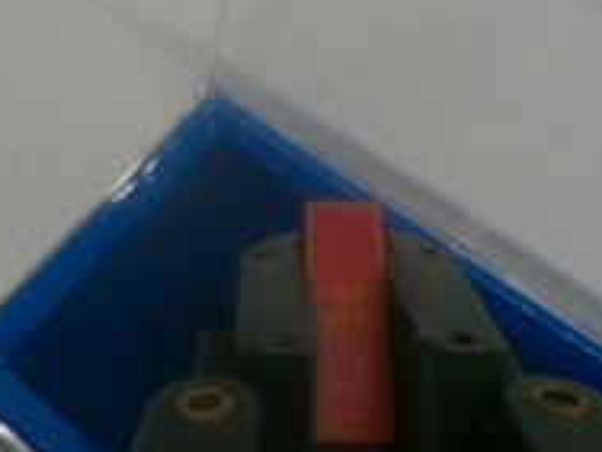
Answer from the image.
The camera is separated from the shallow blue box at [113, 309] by 139 mm.
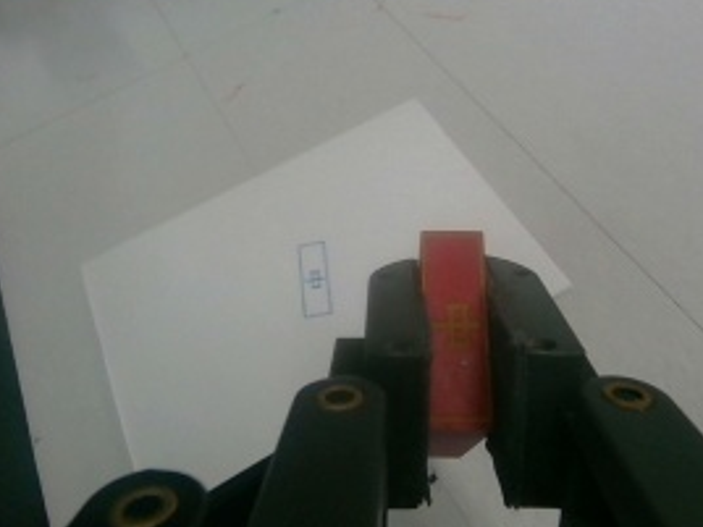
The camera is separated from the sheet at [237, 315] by 201 mm.
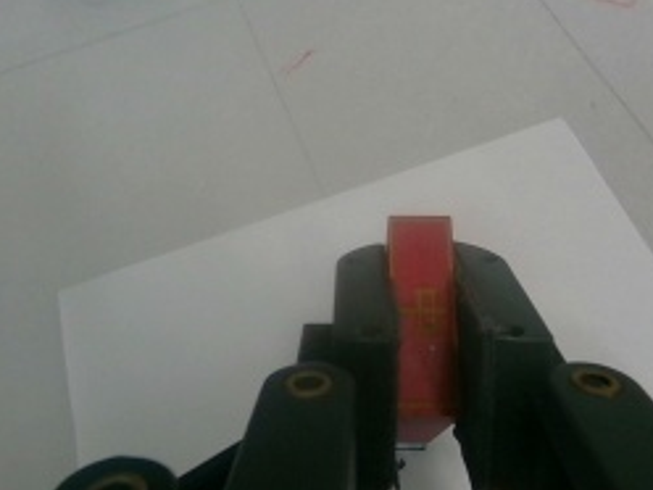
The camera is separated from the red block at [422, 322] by 92 mm.
